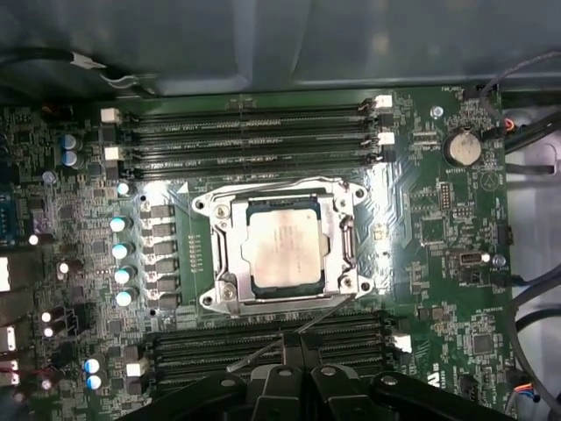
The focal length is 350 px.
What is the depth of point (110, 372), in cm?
19.9
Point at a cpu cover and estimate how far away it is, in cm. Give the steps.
Position in the image: (230, 254)
Edge pixels: (212, 250), (354, 240)
Span in pixels = √((354 − 212)² + (250 − 240)²) = 142 px
Actual span ≈ 8.3 cm
Depth = focal length × actual span ÷ span in pixels = 350 × 8.3 ÷ 142 = 20.5 cm
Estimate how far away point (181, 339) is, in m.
0.199
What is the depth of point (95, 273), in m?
0.197
